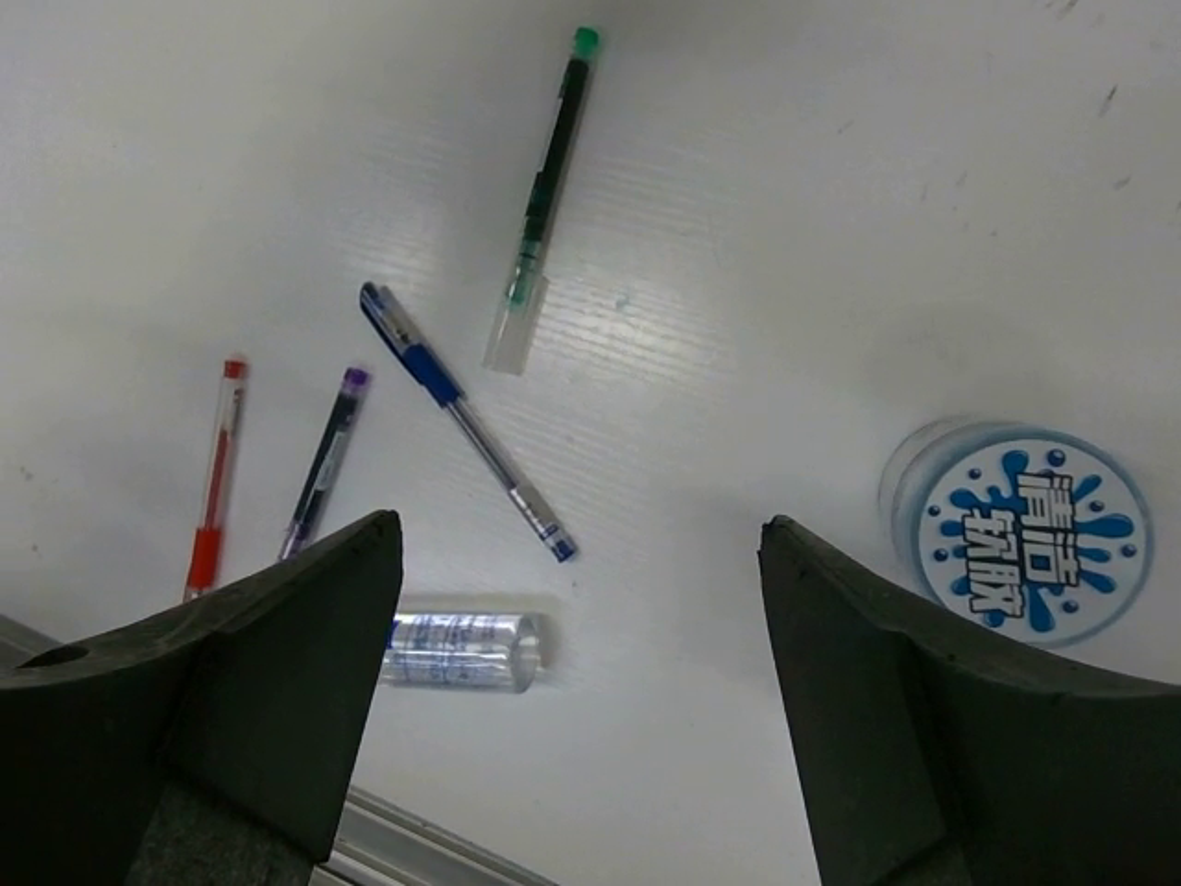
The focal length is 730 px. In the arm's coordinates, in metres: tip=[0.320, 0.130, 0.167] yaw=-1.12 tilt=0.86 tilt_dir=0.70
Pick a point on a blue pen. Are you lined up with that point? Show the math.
Blue pen: at (388, 314)
Going straight down, the gripper lands at: (694, 469)
Gap right in the picture ≈ -0.135 m
Gap up in the picture ≈ 0.065 m
Picture right, in the arm's axes = (cos(yaw), sin(yaw)) = (cos(-1.12), sin(-1.12)) = (0.436, -0.900)
Picture up, in the arm's axes = (-sin(yaw), cos(yaw)) = (0.900, 0.436)
Move = gap right × picture right + gap up × picture up = -0.135 × (0.436, -0.900) + 0.065 × (0.900, 0.436) = (0.000, 0.150) m
New position = tip + move = (0.320, 0.130) + (0.000, 0.150) = (0.320, 0.280) m
Distance to move = √(0.000² + 0.150²) = 0.150 m
Lined up (within 0.02 m)? 0.150 ≥ 0.02, so no
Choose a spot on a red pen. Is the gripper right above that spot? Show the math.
Red pen: at (207, 545)
Going straight down, the gripper lands at: (694, 469)
Gap right in the picture ≈ -0.238 m
Gap up in the picture ≈ -0.044 m
Picture right, in the arm's axes = (cos(yaw), sin(yaw)) = (cos(-1.12), sin(-1.12)) = (0.436, -0.900)
Picture up, in the arm's axes = (-sin(yaw), cos(yaw)) = (0.900, 0.436)
Move = gap right × picture right + gap up × picture up = -0.238 × (0.436, -0.900) + (-0.044) × (0.900, 0.436) = (-0.143, 0.195) m
New position = tip + move = (0.320, 0.130) + (-0.143, 0.195) = (0.177, 0.325) m
Distance to move = √((-0.143)² + 0.195²) = 0.242 m
Lined up (within 0.02 m)? 0.242 ≥ 0.02, so no
